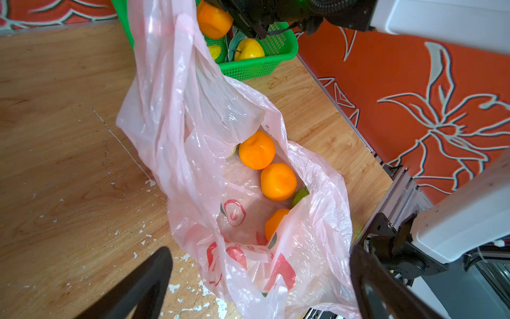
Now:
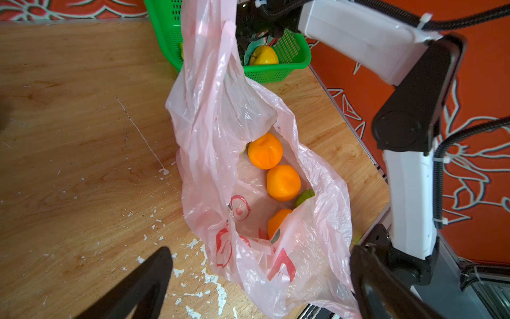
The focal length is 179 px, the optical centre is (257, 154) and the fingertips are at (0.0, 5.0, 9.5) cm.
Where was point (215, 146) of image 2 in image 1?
[195, 158]
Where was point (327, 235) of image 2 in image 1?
[324, 236]
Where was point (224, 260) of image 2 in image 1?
[216, 279]
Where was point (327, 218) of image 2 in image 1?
[324, 217]
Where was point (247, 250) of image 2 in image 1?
[237, 268]
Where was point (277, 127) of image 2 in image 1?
[265, 126]
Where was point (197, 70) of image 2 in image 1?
[153, 77]
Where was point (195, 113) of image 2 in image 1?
[156, 128]
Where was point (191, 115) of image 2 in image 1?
[151, 131]
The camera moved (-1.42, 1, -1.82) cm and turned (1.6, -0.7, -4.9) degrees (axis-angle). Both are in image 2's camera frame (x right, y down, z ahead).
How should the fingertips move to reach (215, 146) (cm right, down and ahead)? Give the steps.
Match in image 1: (195, 158)
Lens distortion: small
With the camera's turn undone = (195, 158) rotated by (-1.6, 0.7, 4.9) degrees = (197, 158)
Disparity in x = 197 - 215 = -18 px
Pixels from centre = 197 - 257 = -60 px
Depth = (focal length × move right - pixels from centre × move ahead) / disparity = (179 × (-1.42) - (-60) × (-1.82)) / (-18) = (-254.18 - 109.2) / (-18) = -363.38 / (-18) = 20.2 cm
Right of the camera = (x - centre x) × depth / focal length = (215 - 257) × 20.2 / 179 = -4.7 cm
Down from the camera = (y - centre y) × depth / focal length = (146 - 154) × 20.2 / 179 = -0.9 cm
Offset = (right, down, depth) - fingertips = (-4.7, -0.9, 20.2) - (0.0, 5.0, 9.5) = (-4.7, -5.9, 10.7) cm
If I closed now, would that point be between the fingertips? no
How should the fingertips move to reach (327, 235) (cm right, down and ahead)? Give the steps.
Match in image 1: (324, 236)
Lens distortion: small
With the camera's turn undone = (324, 236) rotated by (-1.6, 0.7, 4.9) degrees = (320, 248)
Disparity in y = 248 - 235 = 13 px
Pixels from centre = 248 - 154 = 94 px
Depth = (focal length × move down - pixels from centre × move ahead) / disparity = (179 × 1 - 94 × (-1.82)) / 13 = (179 - (-171.08)) / 13 = 350.08 / 13 = 26.9 cm
Right of the camera ≈ 10.5 cm
Down from the camera ≈ 11.4 cm
Offset = (right, down, depth) - fingertips = (10.5, 11.4, 26.9) - (0.0, 5.0, 9.5) = (10.5, 6.4, 17.4) cm
If I closed now, would that point be between the fingertips? no
